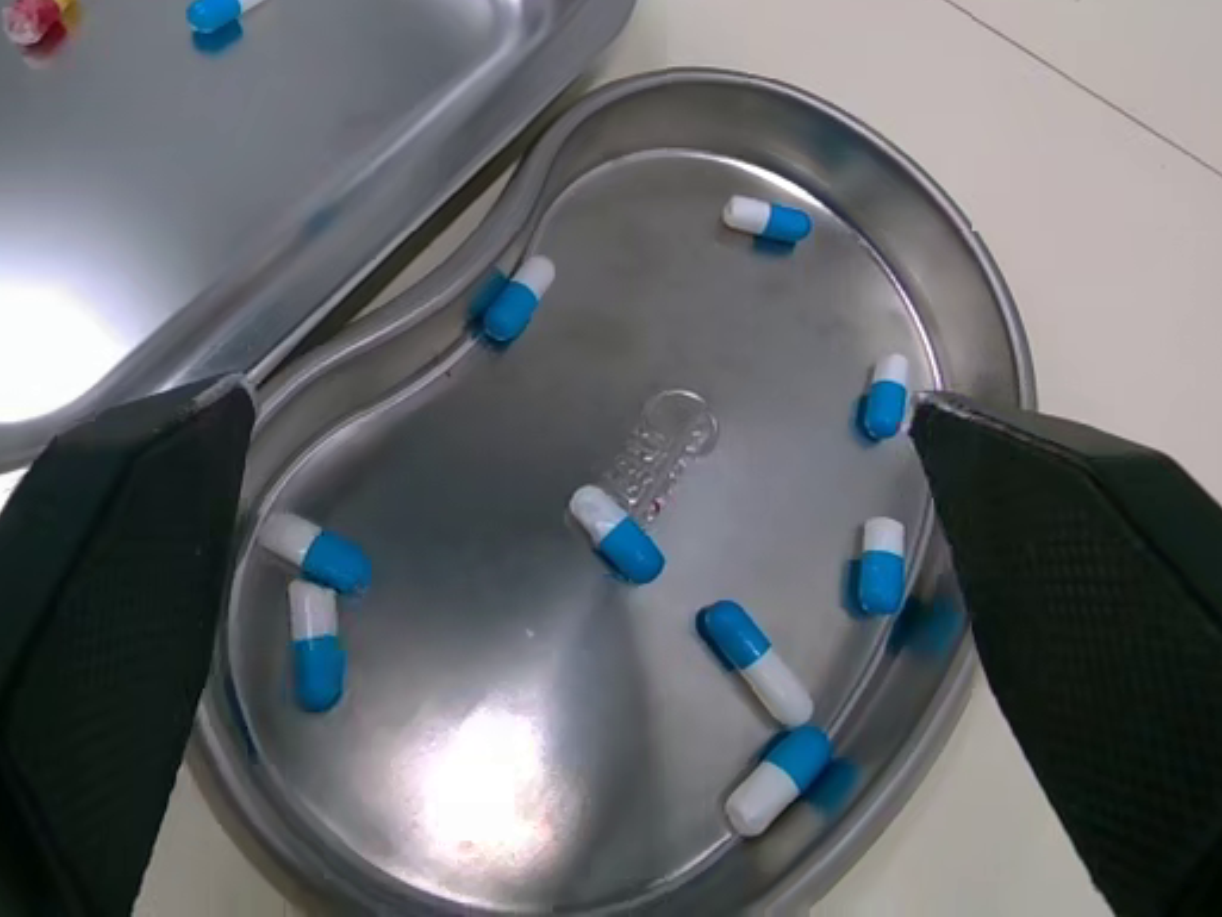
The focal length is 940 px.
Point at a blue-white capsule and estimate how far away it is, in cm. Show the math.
Position in the image: (627, 549)
Endpoints: (574, 495), (656, 577)
Apparent size = √((656 - 574)² + (577 - 495)²) = 116 px
Physical size ≈ 2.1 cm
Depth = focal length · physical size / apparent size = 940 · 2.1 / 116 = 17.0 cm
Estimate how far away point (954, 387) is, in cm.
19.2
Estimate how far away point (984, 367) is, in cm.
19.0
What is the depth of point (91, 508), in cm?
6.6
